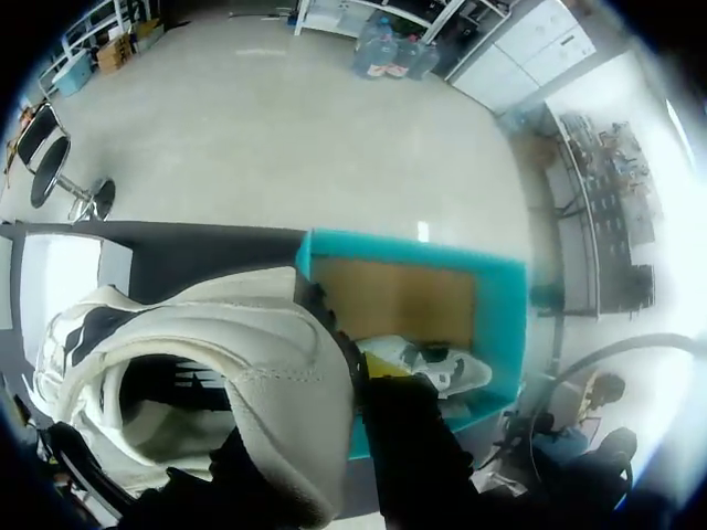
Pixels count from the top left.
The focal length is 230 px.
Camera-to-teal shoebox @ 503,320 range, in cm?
About 38.8 centimeters.
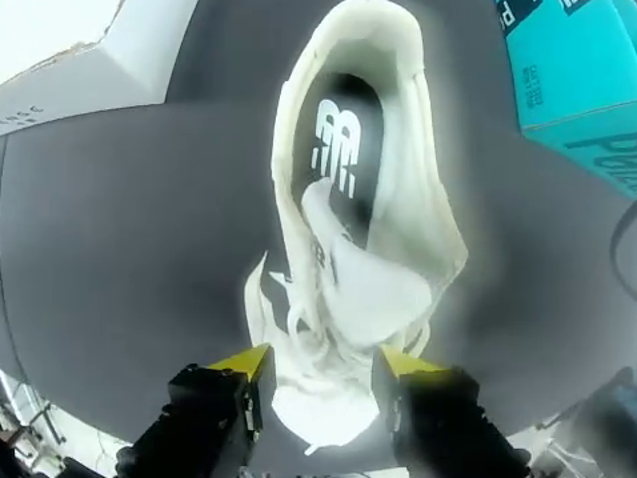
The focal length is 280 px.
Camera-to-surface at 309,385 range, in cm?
About 15.3 centimeters.
